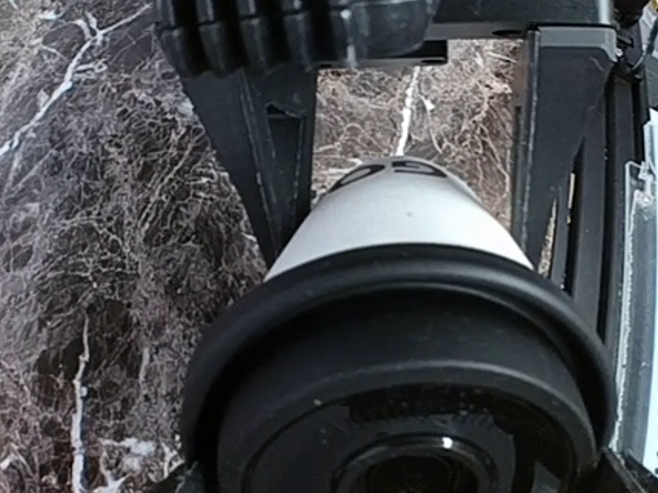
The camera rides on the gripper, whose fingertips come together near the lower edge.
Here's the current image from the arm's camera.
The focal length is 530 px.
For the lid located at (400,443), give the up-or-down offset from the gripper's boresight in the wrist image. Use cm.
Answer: You need 2.3 cm up.
